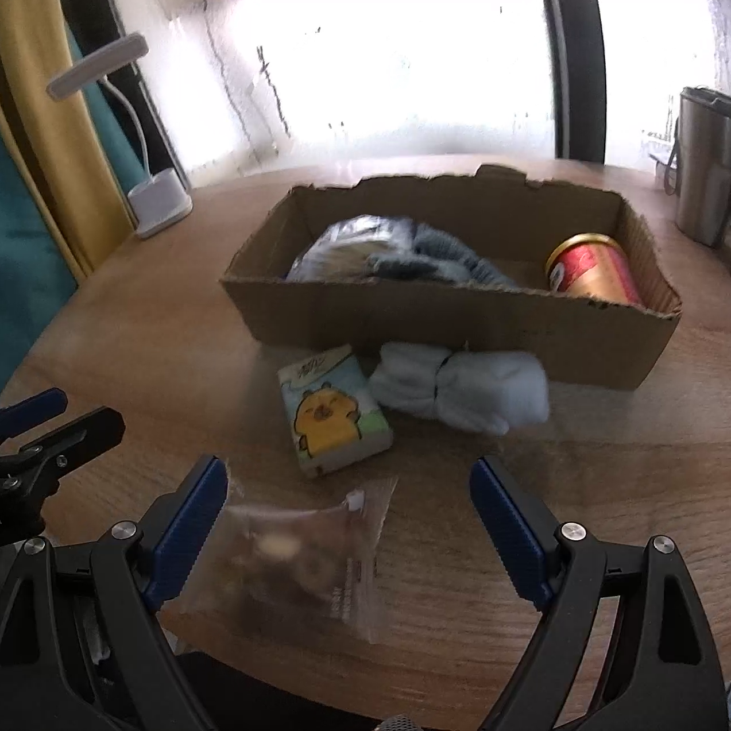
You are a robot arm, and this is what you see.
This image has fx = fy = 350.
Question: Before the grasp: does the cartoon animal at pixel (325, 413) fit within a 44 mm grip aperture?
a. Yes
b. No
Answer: a

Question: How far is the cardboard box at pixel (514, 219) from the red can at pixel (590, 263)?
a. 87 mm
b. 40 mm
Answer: a

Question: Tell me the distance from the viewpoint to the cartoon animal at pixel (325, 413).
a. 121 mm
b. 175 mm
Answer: b

